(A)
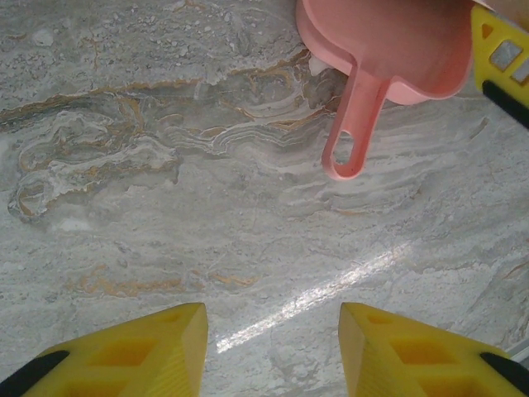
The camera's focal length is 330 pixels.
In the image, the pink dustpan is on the right.
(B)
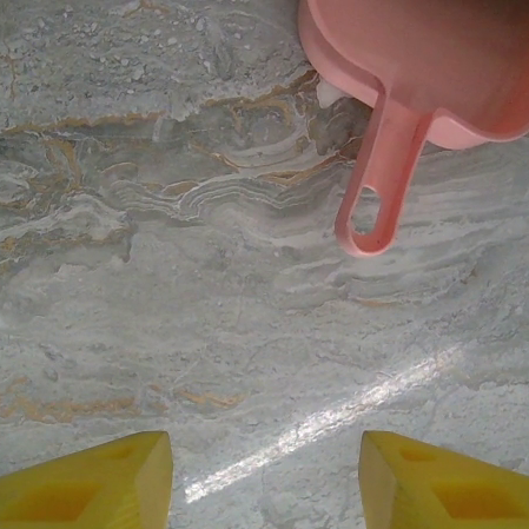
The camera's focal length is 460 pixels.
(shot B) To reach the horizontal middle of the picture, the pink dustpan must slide left.
